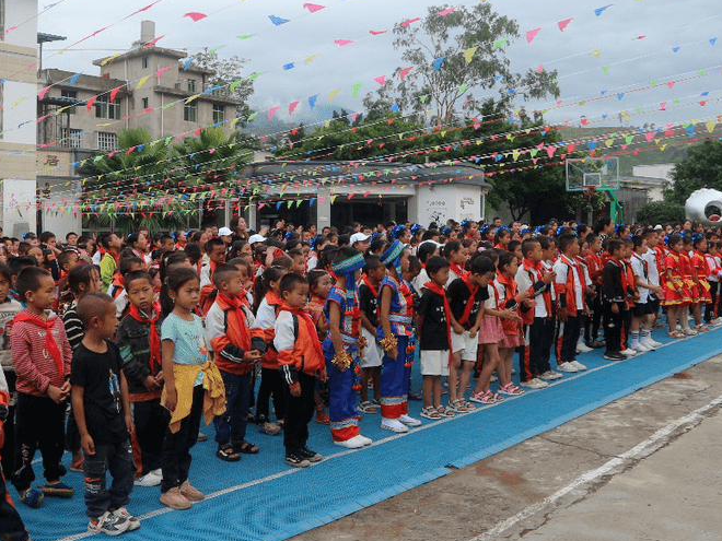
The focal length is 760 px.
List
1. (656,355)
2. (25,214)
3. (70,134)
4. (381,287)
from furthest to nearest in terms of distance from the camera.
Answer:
(70,134) → (25,214) → (656,355) → (381,287)

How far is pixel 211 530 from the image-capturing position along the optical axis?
14.9ft

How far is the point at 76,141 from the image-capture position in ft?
109

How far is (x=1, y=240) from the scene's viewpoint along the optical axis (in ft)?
34.5

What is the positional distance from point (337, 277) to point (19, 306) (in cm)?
265

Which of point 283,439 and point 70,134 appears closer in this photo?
point 283,439

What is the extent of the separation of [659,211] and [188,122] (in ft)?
78.3

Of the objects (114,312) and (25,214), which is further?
(25,214)

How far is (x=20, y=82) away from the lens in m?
19.3

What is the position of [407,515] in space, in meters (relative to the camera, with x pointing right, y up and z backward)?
(0.29, -1.52, -4.81)

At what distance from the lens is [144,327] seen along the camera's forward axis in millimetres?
5134

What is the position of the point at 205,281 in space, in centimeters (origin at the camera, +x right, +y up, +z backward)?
(-168, -12, -821)

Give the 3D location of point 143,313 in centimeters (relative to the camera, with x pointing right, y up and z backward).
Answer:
(-146, -28, -510)

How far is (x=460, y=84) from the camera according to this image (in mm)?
35078

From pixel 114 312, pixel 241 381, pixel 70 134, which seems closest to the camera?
pixel 114 312

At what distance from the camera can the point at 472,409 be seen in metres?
7.48

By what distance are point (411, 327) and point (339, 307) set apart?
1.48m

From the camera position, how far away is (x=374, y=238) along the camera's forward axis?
10973mm

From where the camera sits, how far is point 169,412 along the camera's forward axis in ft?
16.5

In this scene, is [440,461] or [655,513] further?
[440,461]

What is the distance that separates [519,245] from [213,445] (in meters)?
5.09

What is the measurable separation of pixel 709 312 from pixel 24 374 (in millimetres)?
12456

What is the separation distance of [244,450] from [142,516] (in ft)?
4.49
